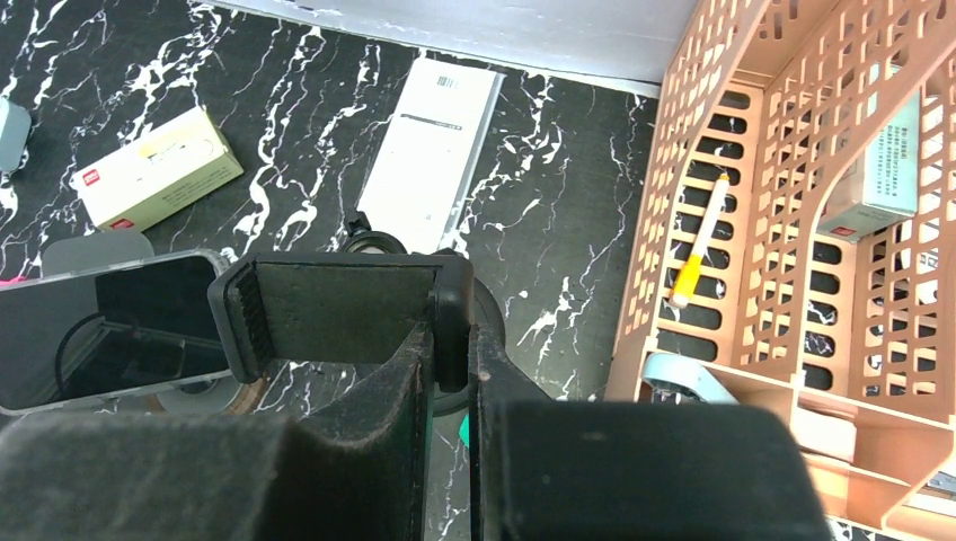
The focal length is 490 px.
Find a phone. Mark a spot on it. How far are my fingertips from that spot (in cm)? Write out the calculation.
Where the fingertips would meet: at (452, 333), depth ≈ 14.9 cm
Phone: at (107, 331), depth ≈ 27.7 cm
Ahead = object depth - fingertip depth = 27.7 - 14.9 = 12.8 cm
Right of the fingertips ≈ -20.5 cm
Down from the fingertips ≈ 1.5 cm
Straight-line distance = √(ahead² + right² + down²) = √(12.8² + (-20.5)² + 1.5²) = 24.2 cm
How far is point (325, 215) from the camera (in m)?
0.398
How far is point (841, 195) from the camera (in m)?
0.341
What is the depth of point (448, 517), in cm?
33.3
